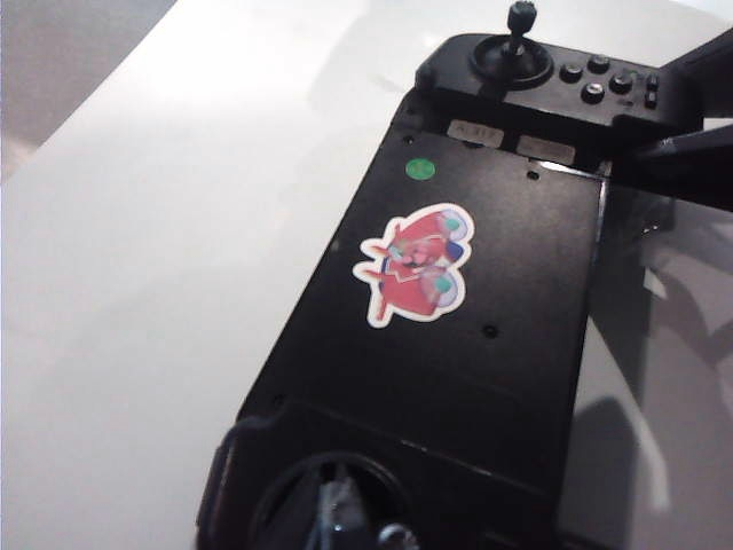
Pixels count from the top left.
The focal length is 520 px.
Answer this for the image: the spot at pixel (441, 391) closer to the camera than the spot at pixel (580, 194)? Return JSON.
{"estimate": true}
I need to know: is the spot at pixel (551, 280) nearer the camera than the spot at pixel (17, 213) is? Return JSON.
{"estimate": true}
The spot at pixel (336, 426) and the spot at pixel (64, 297): how much farther off is the second one, in cm? A rough figure will do. Return JSON.
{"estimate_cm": 4}
Give me the depth of the spot at pixel (349, 71). [cm] A rough figure will do. Return JSON.
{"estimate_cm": 25}
Measure how far the spot at pixel (336, 426) and the spot at pixel (580, 194) are from each other. [cm] A rough figure will do. Return JSON.
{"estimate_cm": 11}
